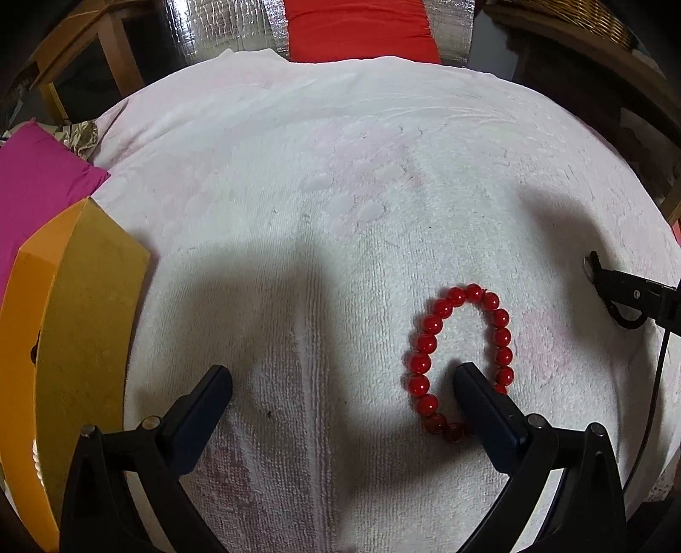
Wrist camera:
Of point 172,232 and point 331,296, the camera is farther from point 172,232.
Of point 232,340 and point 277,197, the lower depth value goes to point 232,340.
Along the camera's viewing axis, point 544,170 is 0.16 m out.
